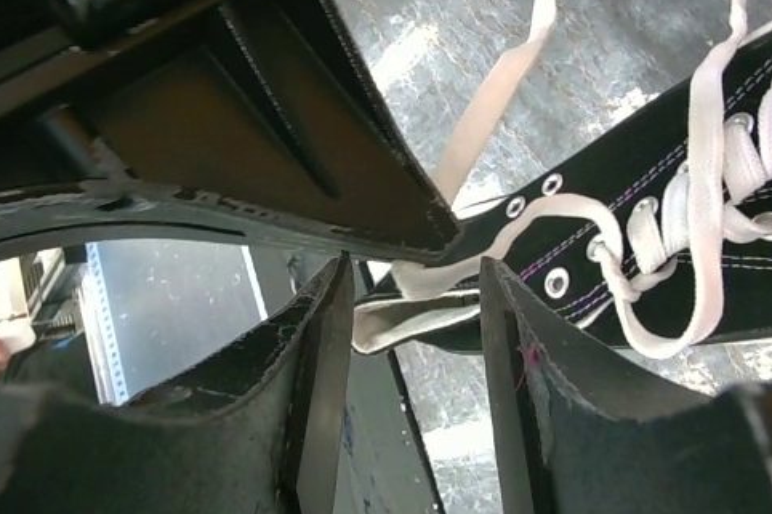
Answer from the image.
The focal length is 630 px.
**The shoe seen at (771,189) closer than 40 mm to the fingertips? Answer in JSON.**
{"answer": false}

